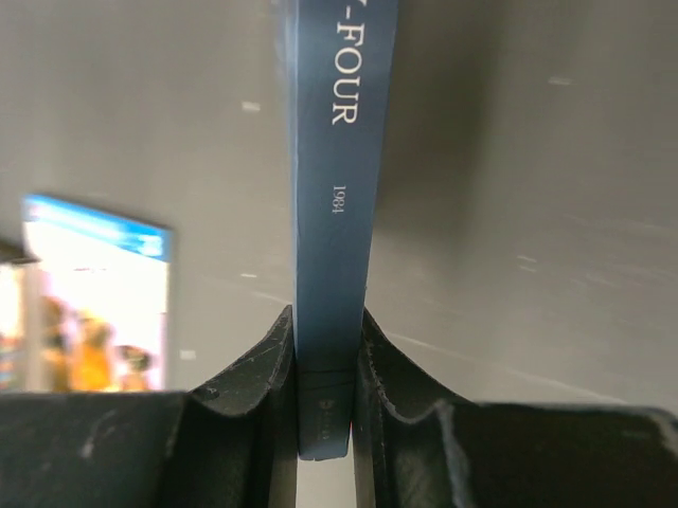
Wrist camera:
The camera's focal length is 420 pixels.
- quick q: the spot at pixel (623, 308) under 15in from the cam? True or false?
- true
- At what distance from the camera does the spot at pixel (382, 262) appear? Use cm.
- It's 24cm away.
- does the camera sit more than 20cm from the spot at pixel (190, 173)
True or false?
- true
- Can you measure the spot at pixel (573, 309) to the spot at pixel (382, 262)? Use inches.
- Close to 4in.
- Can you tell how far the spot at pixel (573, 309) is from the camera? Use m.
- It's 0.20m away.
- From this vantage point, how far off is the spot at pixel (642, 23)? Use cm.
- Depth: 17cm.
